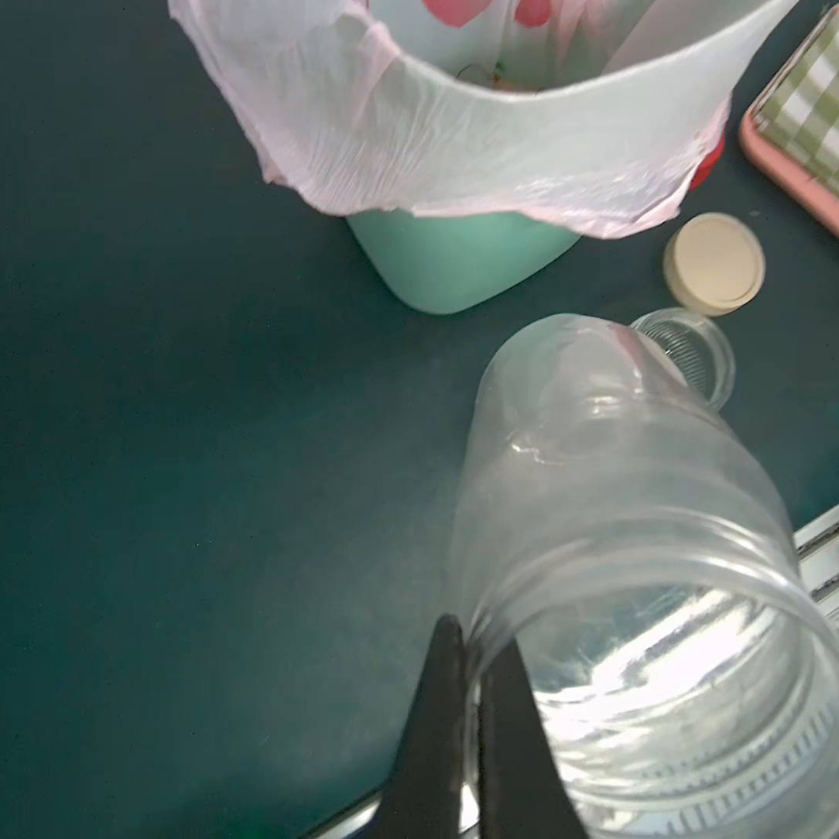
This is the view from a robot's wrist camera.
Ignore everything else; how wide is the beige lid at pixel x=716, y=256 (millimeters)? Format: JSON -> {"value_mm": 85}
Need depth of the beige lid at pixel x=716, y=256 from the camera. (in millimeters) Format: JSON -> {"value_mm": 433}
